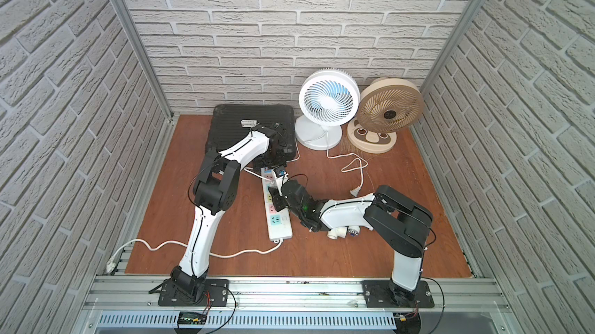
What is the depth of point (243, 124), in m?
1.087
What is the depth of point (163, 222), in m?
0.897
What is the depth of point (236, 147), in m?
0.661
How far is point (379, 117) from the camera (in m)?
0.959
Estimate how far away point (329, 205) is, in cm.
67.3
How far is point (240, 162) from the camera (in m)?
0.619
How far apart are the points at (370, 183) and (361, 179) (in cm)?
8.9
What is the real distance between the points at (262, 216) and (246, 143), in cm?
33.6
